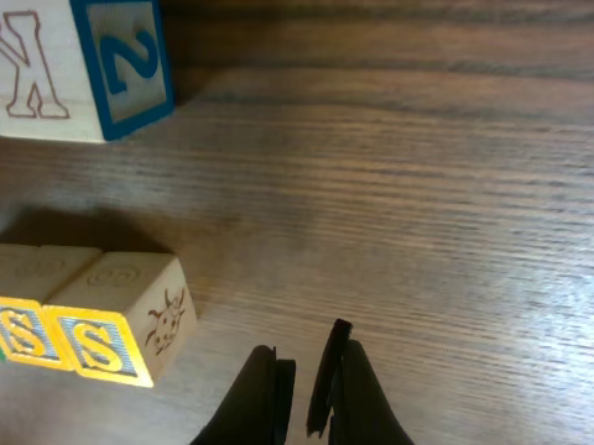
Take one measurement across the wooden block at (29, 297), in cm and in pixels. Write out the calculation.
True size ~ 4.0 cm
Opposite edges: (15, 360), (42, 247)
Size in the image = sqrt((42 - 15)**2 + (360 - 247)**2) = 116 px
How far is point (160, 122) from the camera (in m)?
0.115
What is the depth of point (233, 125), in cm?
10.9
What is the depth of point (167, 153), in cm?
11.9
